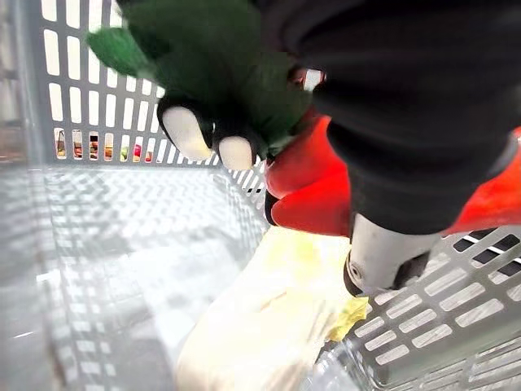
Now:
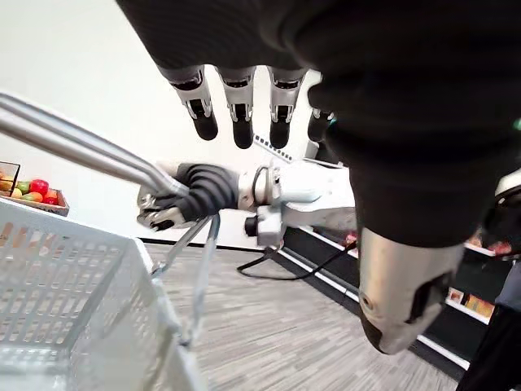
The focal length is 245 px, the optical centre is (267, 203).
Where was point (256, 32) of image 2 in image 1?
on the gripper
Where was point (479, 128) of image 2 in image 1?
on the gripper
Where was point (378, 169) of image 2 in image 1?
on the gripper
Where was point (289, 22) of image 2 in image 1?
on the gripper
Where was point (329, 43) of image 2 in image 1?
on the gripper
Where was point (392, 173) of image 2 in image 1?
on the gripper
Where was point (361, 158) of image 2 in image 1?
on the gripper
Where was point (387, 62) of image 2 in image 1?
on the gripper
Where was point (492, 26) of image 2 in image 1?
on the gripper
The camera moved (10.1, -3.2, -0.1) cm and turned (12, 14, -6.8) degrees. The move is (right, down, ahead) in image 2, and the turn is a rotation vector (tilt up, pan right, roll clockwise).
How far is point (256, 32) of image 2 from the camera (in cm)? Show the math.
Same point in image 1: it moves with the camera, so can't triangulate
Estimated depth ~ 7.4 cm
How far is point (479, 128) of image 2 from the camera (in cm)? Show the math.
Same point in image 1: it moves with the camera, so can't triangulate
Estimated depth ~ 5.9 cm
